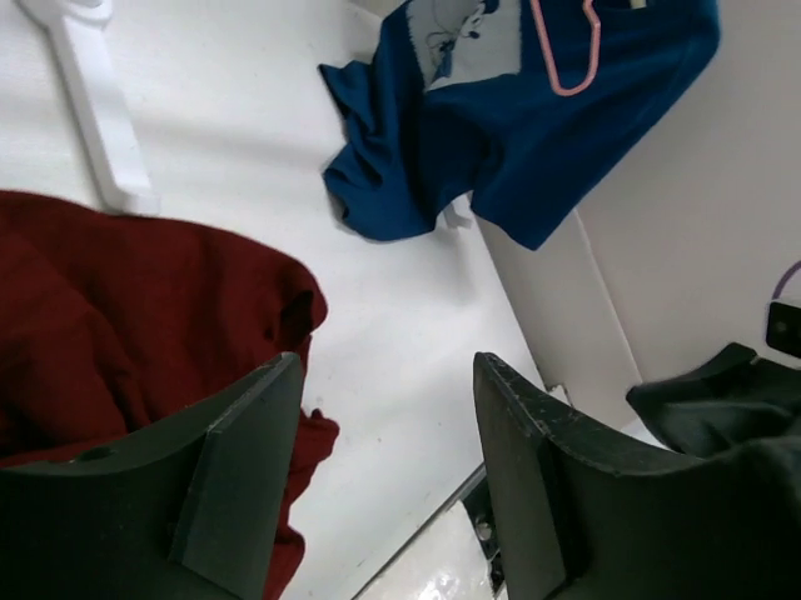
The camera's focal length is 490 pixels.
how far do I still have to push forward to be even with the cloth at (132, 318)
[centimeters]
In the pointing direction, the distance still to close between the jaws and the cloth at (132, 318) is 11.2 centimeters.
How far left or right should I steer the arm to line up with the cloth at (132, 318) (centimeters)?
The lateral move that lines the hand up with the cloth at (132, 318) is 17.0 centimeters left.
